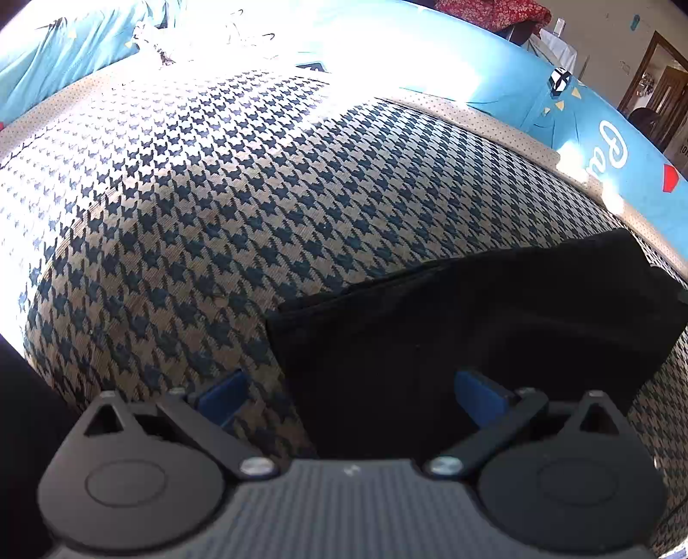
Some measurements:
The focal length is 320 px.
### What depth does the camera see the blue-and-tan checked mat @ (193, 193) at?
230 millimetres.

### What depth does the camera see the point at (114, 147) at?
234 millimetres.

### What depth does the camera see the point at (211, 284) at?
190 millimetres.

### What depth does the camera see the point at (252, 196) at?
243 millimetres.

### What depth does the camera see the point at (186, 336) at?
167 millimetres.

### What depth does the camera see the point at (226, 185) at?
243 millimetres.

